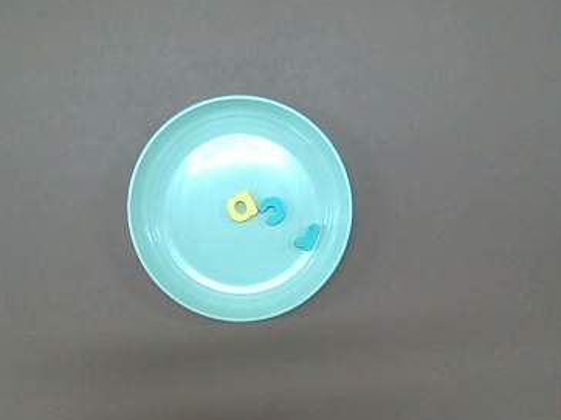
Query: Give me the width of the pale mint-green plate at (227, 268), please. Give it in inches.
Result: 7.7 inches.
